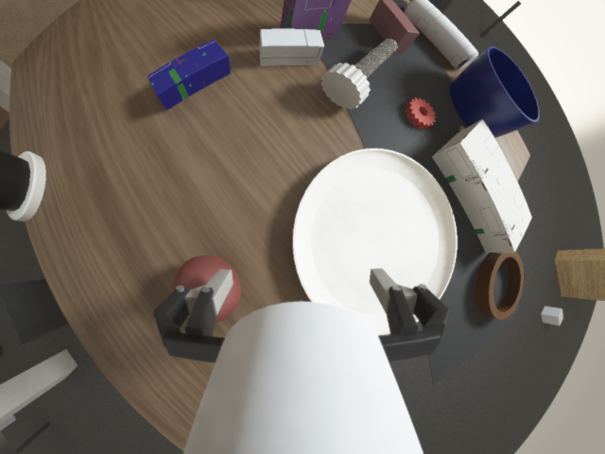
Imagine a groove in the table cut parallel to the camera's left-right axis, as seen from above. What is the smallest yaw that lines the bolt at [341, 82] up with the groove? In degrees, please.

52°.

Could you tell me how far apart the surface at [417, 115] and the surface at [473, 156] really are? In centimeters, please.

8cm.

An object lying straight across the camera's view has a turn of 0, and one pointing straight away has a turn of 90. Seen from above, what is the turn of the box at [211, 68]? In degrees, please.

35°.

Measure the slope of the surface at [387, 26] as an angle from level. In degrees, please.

90°.

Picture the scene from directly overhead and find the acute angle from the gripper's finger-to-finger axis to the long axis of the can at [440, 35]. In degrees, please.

53°.

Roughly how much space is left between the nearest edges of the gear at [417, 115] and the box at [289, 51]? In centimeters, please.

12cm.

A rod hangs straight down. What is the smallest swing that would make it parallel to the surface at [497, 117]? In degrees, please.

2°.

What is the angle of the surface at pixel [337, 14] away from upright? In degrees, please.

0°.

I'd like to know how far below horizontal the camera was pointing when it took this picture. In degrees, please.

80°.

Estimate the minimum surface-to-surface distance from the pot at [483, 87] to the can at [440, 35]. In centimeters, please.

1cm.

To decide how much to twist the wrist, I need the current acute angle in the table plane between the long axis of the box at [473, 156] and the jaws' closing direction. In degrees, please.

52°.

